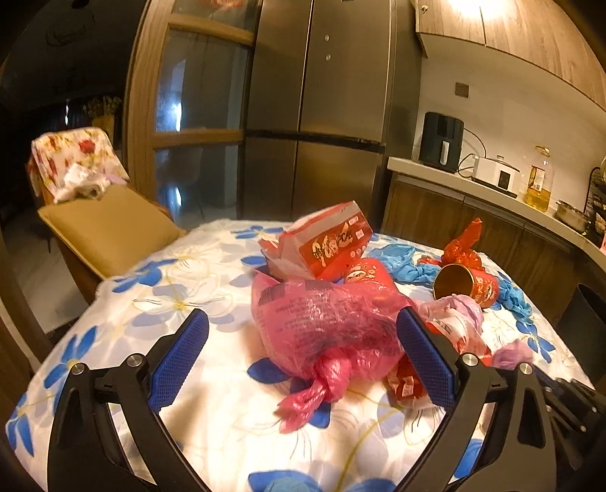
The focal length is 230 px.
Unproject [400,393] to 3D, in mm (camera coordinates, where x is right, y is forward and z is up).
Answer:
(79, 147, -116)

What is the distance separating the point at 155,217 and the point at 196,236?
35.3cm

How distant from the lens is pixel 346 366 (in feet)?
0.46

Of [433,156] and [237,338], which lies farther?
[433,156]

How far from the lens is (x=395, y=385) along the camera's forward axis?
0.16m

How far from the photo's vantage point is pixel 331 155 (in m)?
0.86

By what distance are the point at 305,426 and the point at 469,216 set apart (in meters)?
0.92

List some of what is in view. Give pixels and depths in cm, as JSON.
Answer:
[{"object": "knotted translucent pink plastic bag", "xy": [325, 326], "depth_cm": 12.7}, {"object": "steel refrigerator", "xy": [317, 106], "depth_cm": 80.8}, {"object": "shiny red foil wrapper", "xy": [463, 245], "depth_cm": 31.3}, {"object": "black appliance", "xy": [441, 142], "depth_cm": 90.7}]

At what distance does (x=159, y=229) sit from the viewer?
62.4cm

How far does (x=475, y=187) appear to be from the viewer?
67.0cm

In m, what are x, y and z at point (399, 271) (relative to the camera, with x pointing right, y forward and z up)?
(0.137, 0.309, -0.034)

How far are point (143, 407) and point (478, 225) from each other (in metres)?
0.40

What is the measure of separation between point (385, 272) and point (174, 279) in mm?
244

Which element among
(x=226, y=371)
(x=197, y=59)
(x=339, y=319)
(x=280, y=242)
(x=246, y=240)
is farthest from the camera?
(x=197, y=59)

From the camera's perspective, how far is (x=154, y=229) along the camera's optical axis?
606 millimetres

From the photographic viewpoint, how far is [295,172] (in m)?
0.98

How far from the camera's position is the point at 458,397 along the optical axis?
0.158ft

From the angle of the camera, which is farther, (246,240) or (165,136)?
(165,136)
